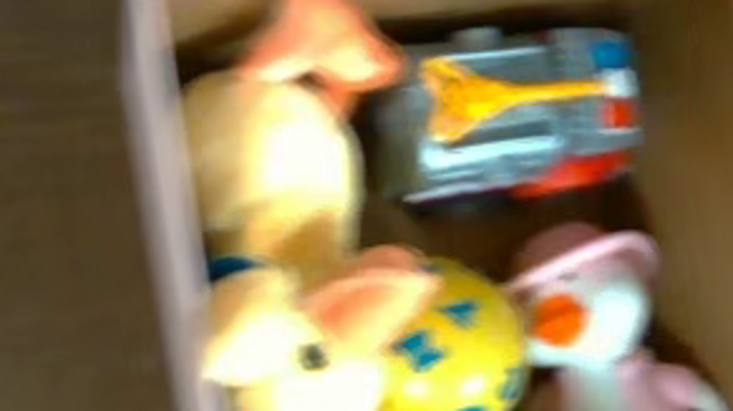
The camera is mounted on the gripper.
So how far away from us is the spot at (590, 11) in this picture in m?

0.29 m

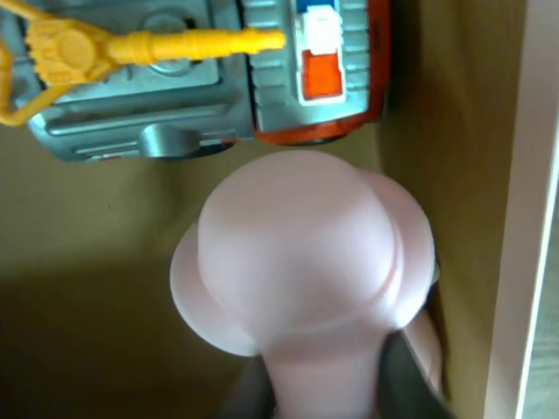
So how far away from us is the spot at (554, 324) in this picture in m?

0.21 m

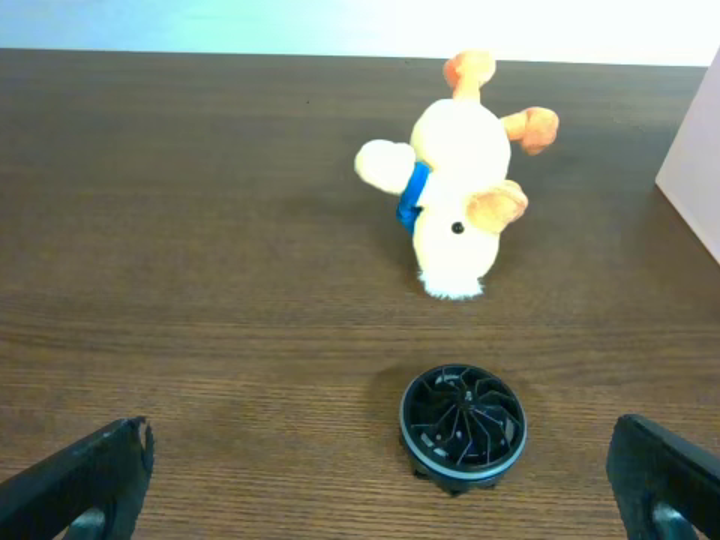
So how far away from us is the spot at (459, 122) in this picture in m?

0.28 m

